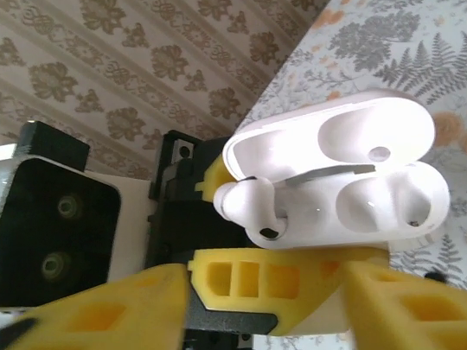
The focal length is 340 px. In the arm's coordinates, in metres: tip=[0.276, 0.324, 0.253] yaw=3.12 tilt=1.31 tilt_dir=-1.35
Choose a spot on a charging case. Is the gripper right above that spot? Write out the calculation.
Charging case: pixel (354, 175)
Where the gripper would land: (299, 293)
Error right in the picture ≈ 0.028 m
Error up in the picture ≈ 0.026 m
Picture right, in the arm's axes = (cos(yaw), sin(yaw)) = (cos(3.12), sin(3.12)) = (-1.000, 0.022)
Picture up, in the arm's axes = (-sin(yaw), cos(yaw)) = (-0.022, -1.000)
Move = error right × picture right + error up × picture up = 0.028 × (-1.000, 0.022) + 0.026 × (-0.022, -1.000) = (-0.029, -0.025) m
New position = tip + move = (0.276, 0.324) + (-0.029, -0.025) = (0.247, 0.299) m
Distance to move = √((-0.029)² + (-0.025)²) = 0.038 m
Lined up (within 0.02 m)? 0.038 ≥ 0.02, so no
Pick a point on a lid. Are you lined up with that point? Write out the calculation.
Lid: pixel (329, 129)
Where the gripper would land: (299, 293)
Error right in the picture ≈ 0.031 m
Error up in the picture ≈ 0.031 m
Picture right, in the arm's axes = (cos(yaw), sin(yaw)) = (cos(3.12), sin(3.12)) = (-1.000, 0.022)
Picture up, in the arm's axes = (-sin(yaw), cos(yaw)) = (-0.022, -1.000)
Move = error right × picture right + error up × picture up = 0.031 × (-1.000, 0.022) + 0.031 × (-0.022, -1.000) = (-0.032, -0.030) m
New position = tip + move = (0.276, 0.324) + (-0.032, -0.030) = (0.244, 0.294) m
Distance to move = √((-0.032)² + (-0.030)²) = 0.044 m
Lined up (within 0.02 m)? 0.044 ≥ 0.02, so no
